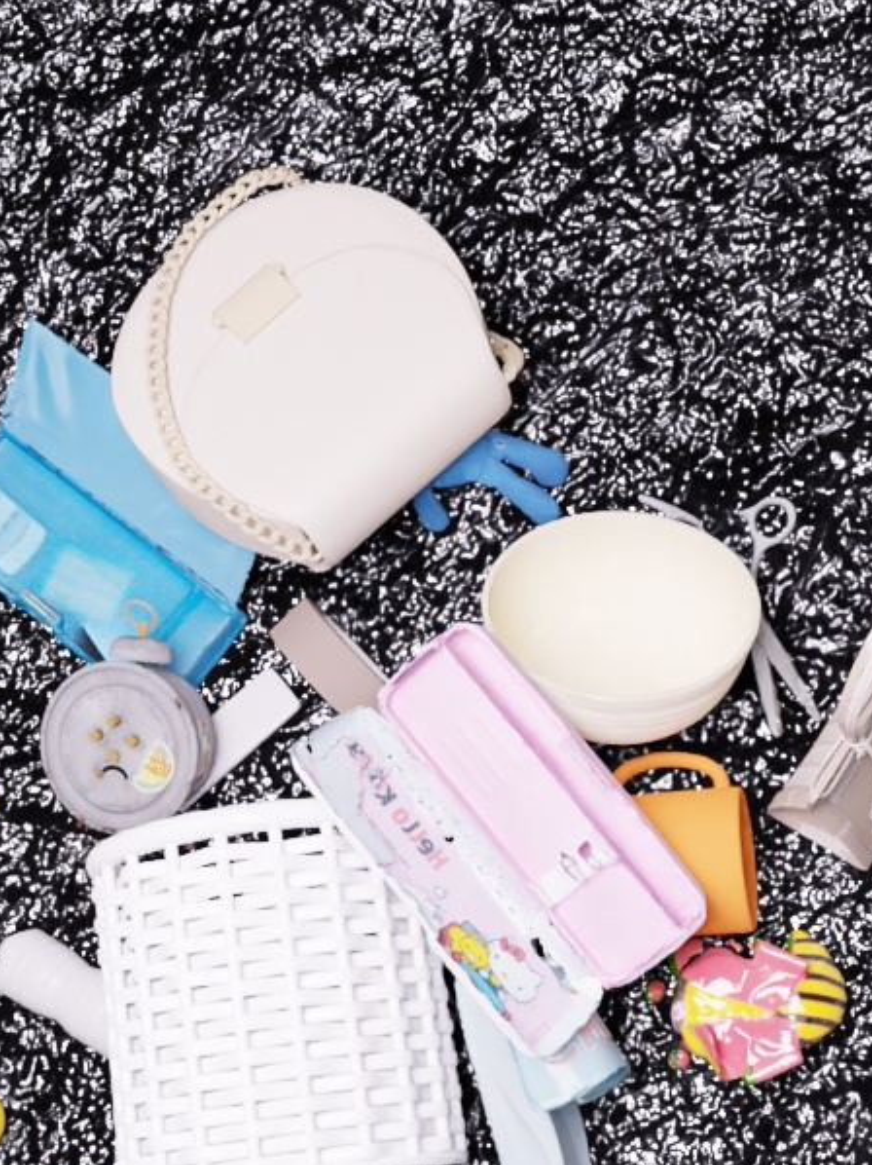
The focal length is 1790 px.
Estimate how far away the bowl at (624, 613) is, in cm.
99.7
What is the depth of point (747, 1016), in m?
0.933
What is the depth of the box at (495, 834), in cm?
90.3
